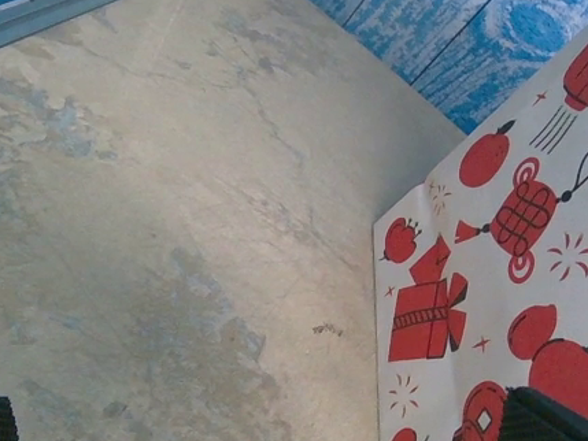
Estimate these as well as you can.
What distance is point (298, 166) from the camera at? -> Approx. 0.393m.
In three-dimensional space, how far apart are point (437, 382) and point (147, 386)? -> Approx. 0.145m.
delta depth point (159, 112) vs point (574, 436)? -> Approx. 0.272m.
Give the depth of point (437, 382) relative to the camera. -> Approx. 0.276m.
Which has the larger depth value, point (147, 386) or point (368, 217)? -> Point (368, 217).
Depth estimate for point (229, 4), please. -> Approx. 0.472m.
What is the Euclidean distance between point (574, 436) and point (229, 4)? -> Approx. 0.463m.
